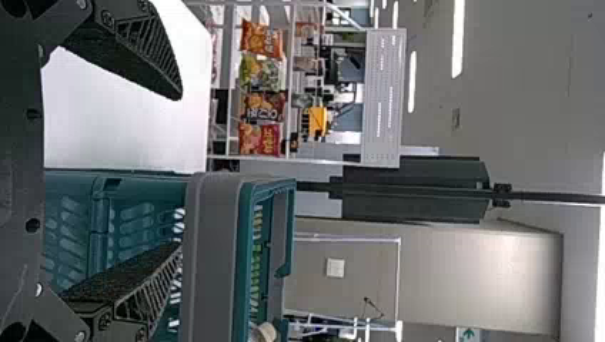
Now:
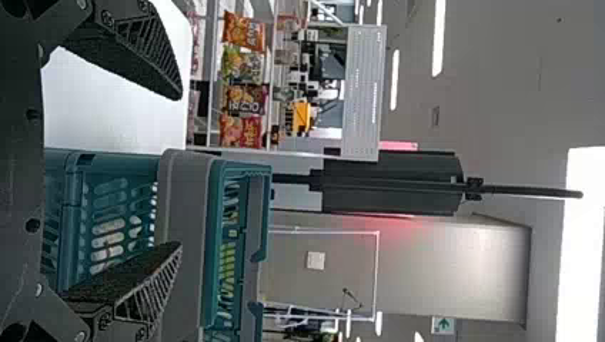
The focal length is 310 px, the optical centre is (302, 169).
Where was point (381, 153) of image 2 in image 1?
[403, 159]
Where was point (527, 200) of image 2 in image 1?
[557, 205]
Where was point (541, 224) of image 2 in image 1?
[574, 230]
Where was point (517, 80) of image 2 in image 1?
[543, 80]
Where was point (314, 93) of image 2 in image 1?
[330, 97]
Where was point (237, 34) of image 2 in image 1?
[255, 42]
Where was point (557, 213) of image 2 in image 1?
[591, 219]
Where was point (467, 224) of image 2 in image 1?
[494, 231]
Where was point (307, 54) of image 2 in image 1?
[323, 59]
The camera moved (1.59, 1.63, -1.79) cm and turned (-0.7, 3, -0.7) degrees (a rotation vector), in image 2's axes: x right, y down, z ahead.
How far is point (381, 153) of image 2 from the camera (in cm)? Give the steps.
In image 1: (403, 159)
Lens distortion: small
Corrected for the turn = (403, 159) rotated by (0.7, -3, 0.7) degrees = (386, 157)
Shift in x = 386 - 381 = 5 px, too small to triangulate
Estimated depth ≈ 165.2 cm
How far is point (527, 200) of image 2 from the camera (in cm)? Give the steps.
In image 1: (557, 205)
Lens distortion: small
Corrected for the turn = (557, 205) rotated by (0.7, -3, 0.7) degrees = (530, 203)
Shift in x = 530 - 527 = 3 px, too small to triangulate
Estimated depth ≈ 228.3 cm
